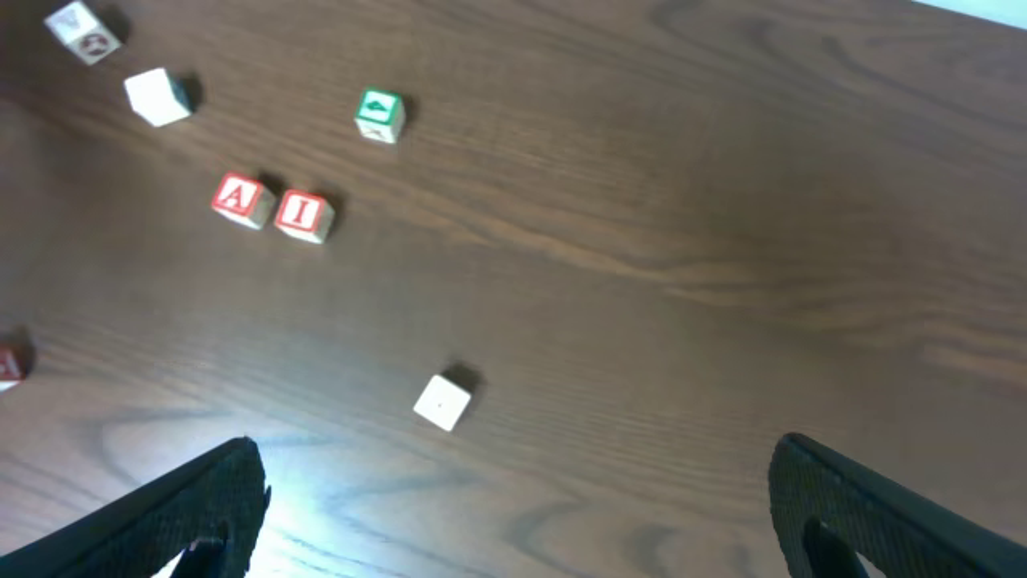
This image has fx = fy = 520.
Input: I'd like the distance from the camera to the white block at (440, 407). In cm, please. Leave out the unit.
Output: 37.8
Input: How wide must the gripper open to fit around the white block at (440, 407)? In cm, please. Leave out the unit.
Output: 3.0
